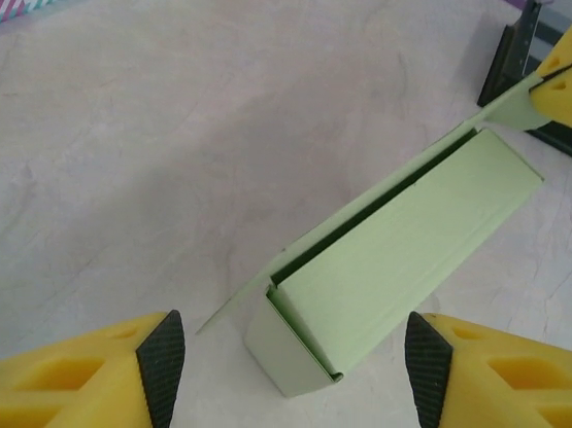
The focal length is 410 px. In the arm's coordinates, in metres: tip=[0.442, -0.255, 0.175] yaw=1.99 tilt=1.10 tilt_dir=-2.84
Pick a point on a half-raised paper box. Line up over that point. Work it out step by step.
Half-raised paper box: pixel (349, 281)
Where the gripper would land: (232, 415)
Gap right in the image: about 0.031 m
Gap up in the image: about 0.033 m
Image right, in the arm's axes = (cos(yaw), sin(yaw)) = (cos(1.99), sin(1.99)) = (-0.407, 0.913)
Image up, in the arm's axes = (-sin(yaw), cos(yaw)) = (-0.913, -0.407)
Move = gap right * image right + gap up * image up = 0.031 * (-0.407, 0.913) + 0.033 * (-0.913, -0.407) = (-0.043, 0.015) m
Target = tip + move = (0.442, -0.255) + (-0.043, 0.015) = (0.399, -0.240) m
Length of the move = sqrt((-0.043)^2 + 0.015^2) = 0.046 m
Lined up to begin with (within 0.02 m)? 0.046 >= 0.02, so no
